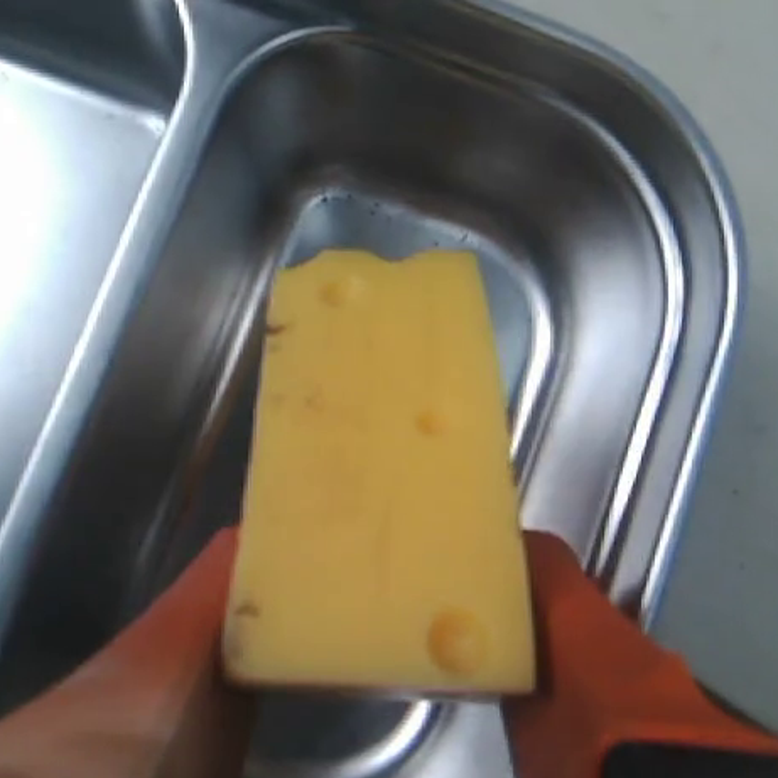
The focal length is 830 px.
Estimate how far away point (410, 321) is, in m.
0.122
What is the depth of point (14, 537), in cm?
12.3
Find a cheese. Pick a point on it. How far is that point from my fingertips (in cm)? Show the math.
Where the fingertips would meet: pixel (388, 616), depth: about 12.0 cm
Cheese: pixel (382, 473), depth: about 10.5 cm
Ahead = object depth - fingertip depth = 10.5 - 12.0 = -1.5 cm
Right of the fingertips: about -0.1 cm
Down from the fingertips: about -2.2 cm
Straight-line distance = sqrt(ahead^2 + right^2 + down^2) = sqrt((-1.5)^2 + (-0.1)^2 + (-2.2)^2) = 2.7 cm
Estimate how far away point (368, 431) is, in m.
0.109
